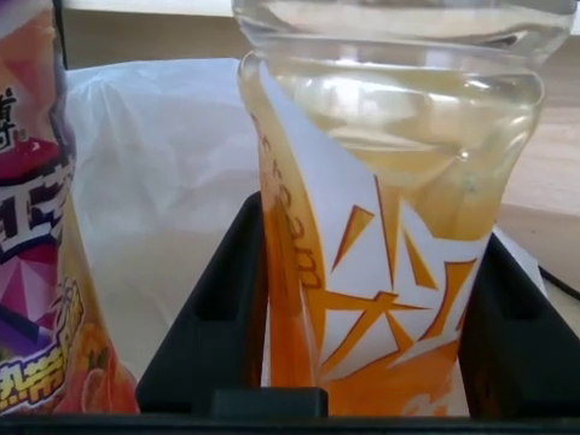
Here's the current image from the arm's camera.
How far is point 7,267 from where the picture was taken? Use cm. 10.3 cm
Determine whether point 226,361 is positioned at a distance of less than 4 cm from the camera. no
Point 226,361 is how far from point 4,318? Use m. 0.070 m
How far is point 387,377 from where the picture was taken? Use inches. 3.4 in
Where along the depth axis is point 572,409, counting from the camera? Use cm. 6.0 cm
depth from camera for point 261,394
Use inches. 2.5 in
